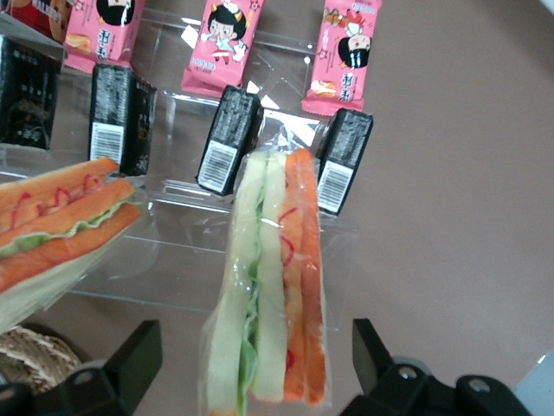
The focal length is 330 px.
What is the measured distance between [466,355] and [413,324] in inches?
3.22

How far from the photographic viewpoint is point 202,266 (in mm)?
382

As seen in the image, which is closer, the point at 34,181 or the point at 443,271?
the point at 34,181

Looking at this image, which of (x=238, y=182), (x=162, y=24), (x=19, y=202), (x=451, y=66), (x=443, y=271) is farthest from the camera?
(x=443, y=271)

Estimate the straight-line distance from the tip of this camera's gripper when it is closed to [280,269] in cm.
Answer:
2.7

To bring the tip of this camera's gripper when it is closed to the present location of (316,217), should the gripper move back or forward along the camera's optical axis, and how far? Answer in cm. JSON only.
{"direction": "forward", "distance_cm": 3.2}

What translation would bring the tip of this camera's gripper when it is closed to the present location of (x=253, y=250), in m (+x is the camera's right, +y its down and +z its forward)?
(-0.004, -0.032, 0.013)

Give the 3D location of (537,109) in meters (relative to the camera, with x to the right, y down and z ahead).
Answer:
(0.298, -0.115, 0.383)

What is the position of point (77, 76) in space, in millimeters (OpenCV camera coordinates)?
(-197, -128, 321)

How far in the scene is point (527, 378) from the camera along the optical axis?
0.417 metres

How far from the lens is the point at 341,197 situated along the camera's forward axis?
9.28 inches

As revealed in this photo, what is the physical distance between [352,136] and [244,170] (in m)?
0.080

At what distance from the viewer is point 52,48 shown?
1.026ft

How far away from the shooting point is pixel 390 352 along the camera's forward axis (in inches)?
15.93

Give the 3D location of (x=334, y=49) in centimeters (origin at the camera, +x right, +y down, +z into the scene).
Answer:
(4.8, -14.3, 29.9)

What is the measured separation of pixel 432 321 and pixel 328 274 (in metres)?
0.143

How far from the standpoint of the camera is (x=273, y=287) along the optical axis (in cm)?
15.8

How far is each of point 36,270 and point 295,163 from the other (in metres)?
0.145

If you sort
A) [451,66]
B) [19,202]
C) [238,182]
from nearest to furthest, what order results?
1. [19,202]
2. [238,182]
3. [451,66]

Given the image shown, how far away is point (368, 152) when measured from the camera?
0.378m

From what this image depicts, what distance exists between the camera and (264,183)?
0.195 m

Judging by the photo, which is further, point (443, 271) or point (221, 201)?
point (443, 271)

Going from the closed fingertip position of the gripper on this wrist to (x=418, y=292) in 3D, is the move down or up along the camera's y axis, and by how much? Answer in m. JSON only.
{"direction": "down", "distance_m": 0.048}

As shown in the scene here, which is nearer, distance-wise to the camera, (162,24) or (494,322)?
(162,24)

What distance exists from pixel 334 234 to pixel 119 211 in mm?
246

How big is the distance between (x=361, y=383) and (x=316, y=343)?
0.030 m

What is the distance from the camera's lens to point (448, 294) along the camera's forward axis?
40.1cm
